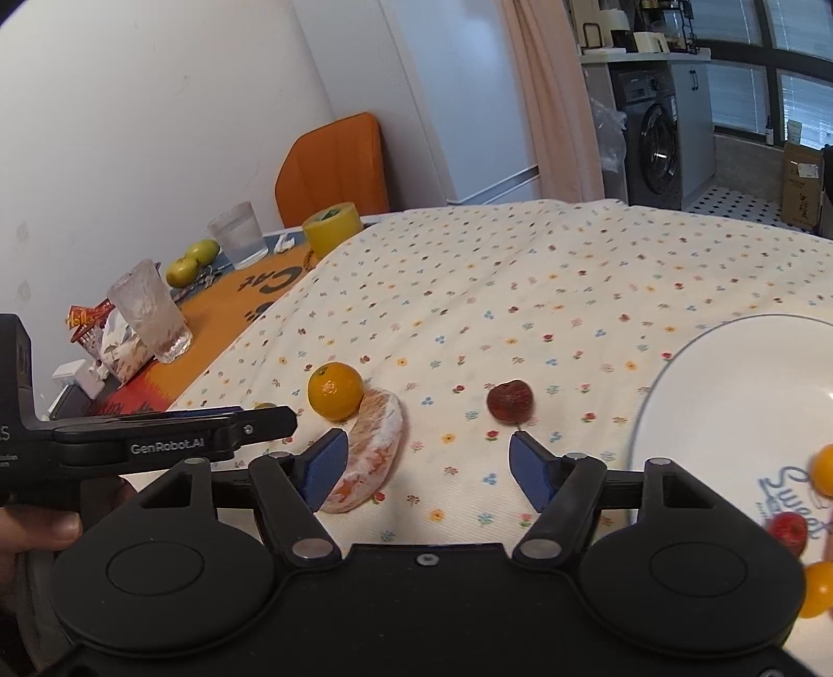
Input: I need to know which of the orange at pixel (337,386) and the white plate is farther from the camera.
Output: orange
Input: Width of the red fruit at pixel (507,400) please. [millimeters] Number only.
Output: 26
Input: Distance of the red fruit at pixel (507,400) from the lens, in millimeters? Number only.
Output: 210
